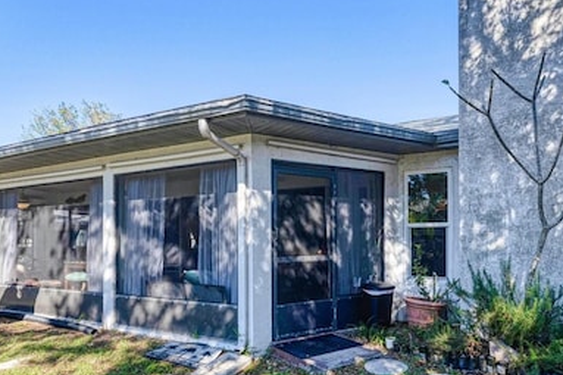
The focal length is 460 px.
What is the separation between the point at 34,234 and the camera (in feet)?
27.9

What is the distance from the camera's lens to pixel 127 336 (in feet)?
21.7

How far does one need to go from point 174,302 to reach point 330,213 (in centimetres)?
245

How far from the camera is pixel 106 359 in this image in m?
5.46

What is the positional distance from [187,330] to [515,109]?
5109 mm

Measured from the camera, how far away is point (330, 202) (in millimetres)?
6362

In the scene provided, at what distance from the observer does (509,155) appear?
5.78 meters

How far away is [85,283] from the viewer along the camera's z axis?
7.51m

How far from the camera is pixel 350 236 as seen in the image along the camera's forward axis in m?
6.63

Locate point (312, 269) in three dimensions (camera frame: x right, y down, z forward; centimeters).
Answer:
(42, 112, 617)

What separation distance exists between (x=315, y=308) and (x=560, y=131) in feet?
12.3

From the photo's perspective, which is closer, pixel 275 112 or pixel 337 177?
pixel 275 112

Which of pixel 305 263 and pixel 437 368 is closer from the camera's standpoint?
pixel 437 368

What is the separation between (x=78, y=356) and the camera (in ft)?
18.4

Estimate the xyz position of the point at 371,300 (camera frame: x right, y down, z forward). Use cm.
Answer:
(126, 160, 641)

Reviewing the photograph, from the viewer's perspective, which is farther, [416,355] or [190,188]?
[190,188]

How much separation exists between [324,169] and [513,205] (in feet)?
8.06

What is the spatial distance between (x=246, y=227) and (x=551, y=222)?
3.63 meters

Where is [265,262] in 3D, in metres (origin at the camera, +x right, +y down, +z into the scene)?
(-0.19, 0.91, 5.56)

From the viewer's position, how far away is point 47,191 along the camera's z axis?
8.25 m

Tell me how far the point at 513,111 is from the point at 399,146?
1508 mm
